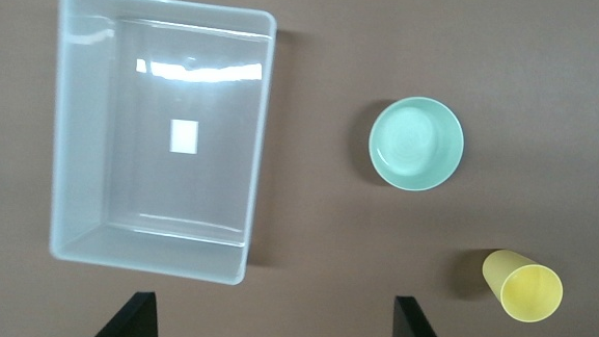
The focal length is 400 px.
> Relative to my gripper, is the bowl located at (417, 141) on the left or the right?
right
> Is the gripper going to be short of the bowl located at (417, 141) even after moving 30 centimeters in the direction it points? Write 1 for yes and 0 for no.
1
